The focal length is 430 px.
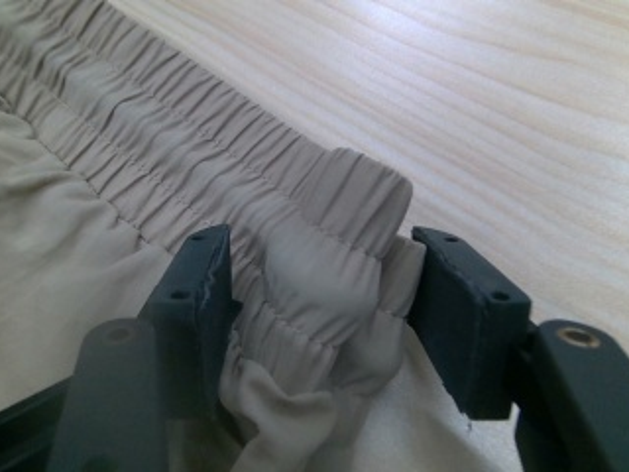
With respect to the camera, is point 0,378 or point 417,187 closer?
point 0,378

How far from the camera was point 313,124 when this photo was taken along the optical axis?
151 mm

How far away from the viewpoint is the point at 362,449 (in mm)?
88

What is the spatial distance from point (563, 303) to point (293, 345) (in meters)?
0.07

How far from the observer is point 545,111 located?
14.8cm

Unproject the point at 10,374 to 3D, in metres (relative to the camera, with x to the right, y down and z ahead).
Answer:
(-0.072, 0.033, 0.095)

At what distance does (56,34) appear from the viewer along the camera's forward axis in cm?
15.5

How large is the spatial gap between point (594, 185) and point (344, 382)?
0.10 metres

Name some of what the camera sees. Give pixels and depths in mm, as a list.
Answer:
- gathered waistband (299, 197): 105 mm

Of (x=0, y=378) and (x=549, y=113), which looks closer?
(x=0, y=378)

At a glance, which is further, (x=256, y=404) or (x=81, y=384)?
(x=256, y=404)

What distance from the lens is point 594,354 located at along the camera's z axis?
0.216ft

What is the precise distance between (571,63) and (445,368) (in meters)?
0.13

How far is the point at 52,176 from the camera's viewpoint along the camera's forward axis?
13.2cm

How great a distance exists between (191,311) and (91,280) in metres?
0.05

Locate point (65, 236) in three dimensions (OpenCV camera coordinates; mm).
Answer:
(-72, 0, 119)

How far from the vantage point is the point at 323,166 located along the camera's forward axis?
9.6 centimetres

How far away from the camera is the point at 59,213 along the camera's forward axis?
12.4cm
